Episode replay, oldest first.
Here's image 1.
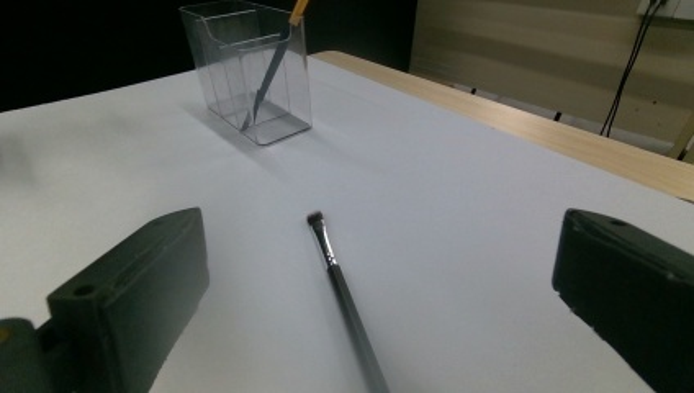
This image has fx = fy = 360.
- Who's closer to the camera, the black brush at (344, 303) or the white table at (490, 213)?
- the black brush
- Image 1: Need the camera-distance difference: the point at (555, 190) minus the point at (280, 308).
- approx. 67 millimetres
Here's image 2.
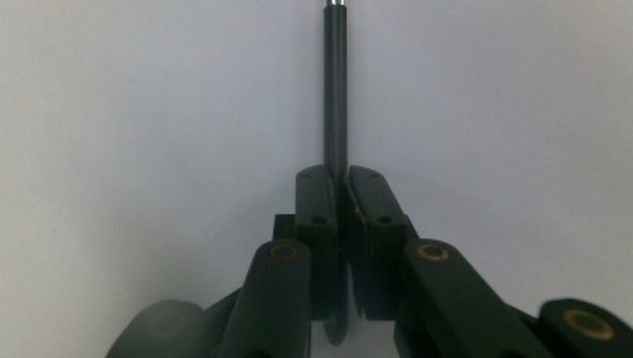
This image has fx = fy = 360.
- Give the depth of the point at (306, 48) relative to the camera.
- approx. 116 millimetres
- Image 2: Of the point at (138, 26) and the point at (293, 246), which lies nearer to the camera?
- the point at (293, 246)
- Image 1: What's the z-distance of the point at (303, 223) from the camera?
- approx. 235 millimetres
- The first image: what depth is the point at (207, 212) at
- approx. 248 millimetres
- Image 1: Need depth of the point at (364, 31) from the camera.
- approx. 1056 millimetres
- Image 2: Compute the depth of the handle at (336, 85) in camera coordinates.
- approx. 109 millimetres
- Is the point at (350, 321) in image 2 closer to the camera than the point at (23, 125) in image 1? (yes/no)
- yes
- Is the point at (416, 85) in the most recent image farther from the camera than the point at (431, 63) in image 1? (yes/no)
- no
